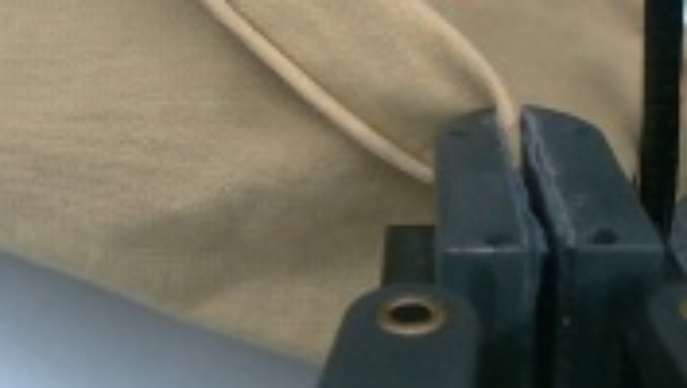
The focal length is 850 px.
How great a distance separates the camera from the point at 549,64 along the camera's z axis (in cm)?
26.4

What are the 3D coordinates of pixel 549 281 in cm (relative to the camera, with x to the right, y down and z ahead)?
(2.0, 0.9, 8.2)

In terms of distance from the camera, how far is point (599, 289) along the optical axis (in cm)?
7.7

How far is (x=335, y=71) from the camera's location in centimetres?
13.1

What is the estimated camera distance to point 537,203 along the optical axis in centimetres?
9.2

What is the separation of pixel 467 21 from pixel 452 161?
17.6 cm

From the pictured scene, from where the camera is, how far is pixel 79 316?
19.4cm

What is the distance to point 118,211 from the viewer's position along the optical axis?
0.16 meters

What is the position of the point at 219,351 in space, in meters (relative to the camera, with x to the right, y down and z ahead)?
(-0.027, 0.035, 0.196)

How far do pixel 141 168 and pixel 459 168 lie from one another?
7.8 cm

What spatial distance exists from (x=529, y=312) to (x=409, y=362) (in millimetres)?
18

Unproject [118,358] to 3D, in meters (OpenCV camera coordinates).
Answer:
(-0.047, 0.035, 0.191)

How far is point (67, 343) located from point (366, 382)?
14.2 cm

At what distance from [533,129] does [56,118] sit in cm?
9.2

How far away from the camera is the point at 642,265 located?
0.250 ft

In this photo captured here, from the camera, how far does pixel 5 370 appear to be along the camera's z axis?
0.612 ft

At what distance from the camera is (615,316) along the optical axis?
7.8 centimetres
